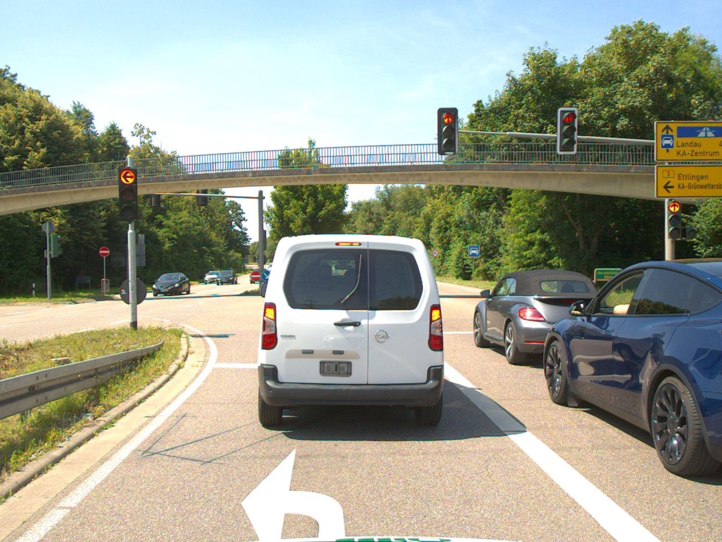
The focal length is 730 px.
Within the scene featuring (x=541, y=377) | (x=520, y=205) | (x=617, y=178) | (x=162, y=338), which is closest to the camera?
(x=541, y=377)

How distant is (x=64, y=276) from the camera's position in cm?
6059

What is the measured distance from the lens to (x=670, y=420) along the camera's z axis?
5786mm

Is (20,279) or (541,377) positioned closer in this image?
(541,377)

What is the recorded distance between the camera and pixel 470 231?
59107 mm

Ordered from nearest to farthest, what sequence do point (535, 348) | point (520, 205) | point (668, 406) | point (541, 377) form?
point (668, 406) → point (541, 377) → point (535, 348) → point (520, 205)

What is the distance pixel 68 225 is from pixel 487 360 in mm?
50274

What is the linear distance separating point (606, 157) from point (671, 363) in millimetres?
34876

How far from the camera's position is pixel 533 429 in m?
6.90

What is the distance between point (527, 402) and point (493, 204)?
165 feet

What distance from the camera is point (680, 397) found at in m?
5.56

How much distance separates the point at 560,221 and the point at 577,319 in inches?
1389

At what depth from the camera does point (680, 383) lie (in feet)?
18.2

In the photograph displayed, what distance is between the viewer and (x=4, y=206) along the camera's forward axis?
43251 mm

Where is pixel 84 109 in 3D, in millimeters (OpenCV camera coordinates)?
(-28707, -15886, 75195)

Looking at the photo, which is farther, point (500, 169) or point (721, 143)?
point (500, 169)

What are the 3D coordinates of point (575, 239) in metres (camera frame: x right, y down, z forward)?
(12.39, -1.77, 42.32)

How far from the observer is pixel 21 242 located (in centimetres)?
5290

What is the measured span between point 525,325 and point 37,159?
5333cm

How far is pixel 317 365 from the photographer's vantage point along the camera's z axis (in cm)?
660

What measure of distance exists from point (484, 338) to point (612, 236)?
1460 inches

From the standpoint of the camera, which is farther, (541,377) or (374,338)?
(541,377)

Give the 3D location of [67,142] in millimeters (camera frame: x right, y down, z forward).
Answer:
(-23948, -9974, 59068)
